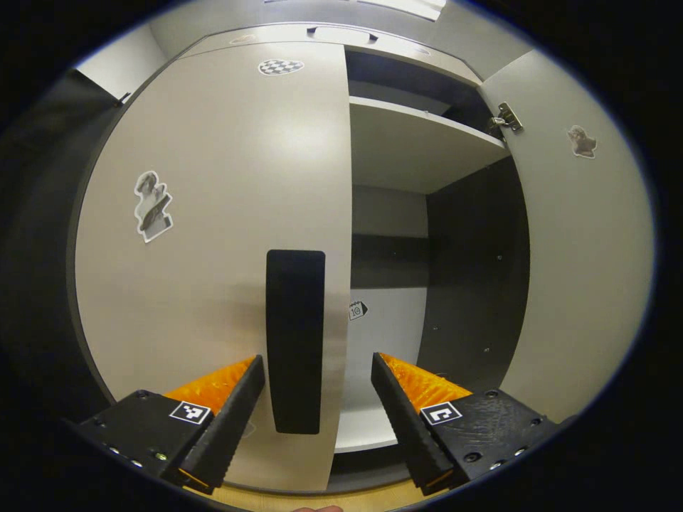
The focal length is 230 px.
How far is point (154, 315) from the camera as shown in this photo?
0.11 meters

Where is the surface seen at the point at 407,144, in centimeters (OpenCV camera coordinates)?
(8.7, -16.2, 25.2)

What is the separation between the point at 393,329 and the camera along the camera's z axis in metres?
0.47

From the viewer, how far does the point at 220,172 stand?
0.415 ft

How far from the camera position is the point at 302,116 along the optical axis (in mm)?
139

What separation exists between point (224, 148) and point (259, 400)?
0.20 metres

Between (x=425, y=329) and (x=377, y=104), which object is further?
(x=425, y=329)

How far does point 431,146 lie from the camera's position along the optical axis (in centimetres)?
24.8

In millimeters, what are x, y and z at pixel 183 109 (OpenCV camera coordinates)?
(-132, -146, 120)

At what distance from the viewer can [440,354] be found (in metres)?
0.39

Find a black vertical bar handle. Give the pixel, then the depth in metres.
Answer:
(295, 341), 0.103 metres

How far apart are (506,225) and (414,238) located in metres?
0.23

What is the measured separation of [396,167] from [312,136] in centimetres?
22.6

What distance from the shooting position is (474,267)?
322mm

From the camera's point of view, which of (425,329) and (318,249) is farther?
(425,329)

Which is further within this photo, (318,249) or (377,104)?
(377,104)

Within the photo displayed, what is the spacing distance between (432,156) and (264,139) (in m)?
0.24

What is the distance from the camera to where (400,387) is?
96 millimetres
